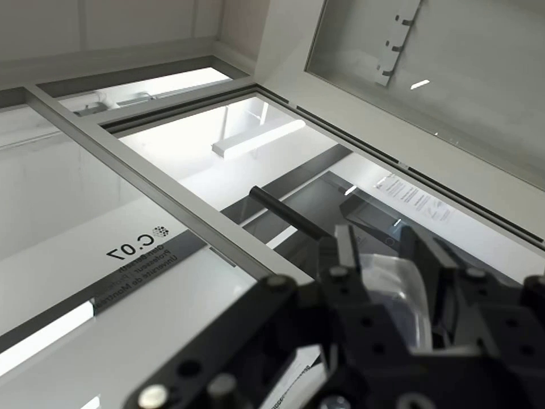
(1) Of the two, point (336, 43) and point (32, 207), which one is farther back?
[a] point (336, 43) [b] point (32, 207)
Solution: a
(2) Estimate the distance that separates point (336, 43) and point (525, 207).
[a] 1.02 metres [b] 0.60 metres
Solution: a
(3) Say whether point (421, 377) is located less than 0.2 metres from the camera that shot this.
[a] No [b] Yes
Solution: b
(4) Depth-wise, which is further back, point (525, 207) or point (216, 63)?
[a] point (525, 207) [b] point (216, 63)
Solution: b
